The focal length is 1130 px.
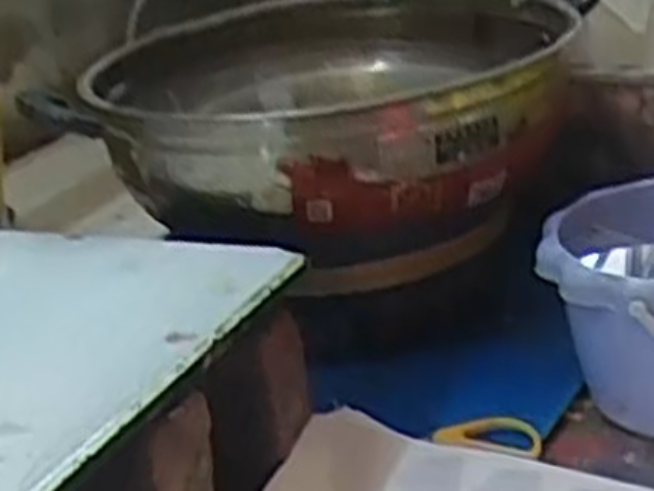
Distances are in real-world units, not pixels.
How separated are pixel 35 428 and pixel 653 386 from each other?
0.330 m

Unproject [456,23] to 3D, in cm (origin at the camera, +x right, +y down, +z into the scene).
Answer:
(10.1, -17.2, 88.4)

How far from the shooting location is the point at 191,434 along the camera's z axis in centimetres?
51.9

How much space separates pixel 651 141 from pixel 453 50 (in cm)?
17.5

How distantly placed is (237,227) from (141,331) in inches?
5.47

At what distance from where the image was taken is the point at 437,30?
90.6 cm

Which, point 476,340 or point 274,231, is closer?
point 274,231

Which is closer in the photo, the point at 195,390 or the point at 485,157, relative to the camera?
the point at 195,390

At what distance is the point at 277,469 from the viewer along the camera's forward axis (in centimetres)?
59.6

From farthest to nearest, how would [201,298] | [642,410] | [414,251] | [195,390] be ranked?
[414,251], [642,410], [201,298], [195,390]

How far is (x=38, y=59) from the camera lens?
1.256 m

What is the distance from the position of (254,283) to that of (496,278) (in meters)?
0.226

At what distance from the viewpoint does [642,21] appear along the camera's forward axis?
898mm

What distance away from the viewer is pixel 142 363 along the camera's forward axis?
526mm

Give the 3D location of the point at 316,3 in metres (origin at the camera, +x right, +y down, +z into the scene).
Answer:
(-0.008, -0.194, 0.920)

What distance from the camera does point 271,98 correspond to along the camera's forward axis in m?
1.005

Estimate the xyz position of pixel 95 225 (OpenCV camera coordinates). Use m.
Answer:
(-0.200, -0.017, 0.987)

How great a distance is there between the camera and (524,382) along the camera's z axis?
2.389ft

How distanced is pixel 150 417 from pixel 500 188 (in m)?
0.302

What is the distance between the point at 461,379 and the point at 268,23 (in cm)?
36.6

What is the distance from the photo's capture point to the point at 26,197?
1153mm

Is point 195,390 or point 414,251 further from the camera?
point 414,251

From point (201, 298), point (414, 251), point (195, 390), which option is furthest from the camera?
point (414, 251)
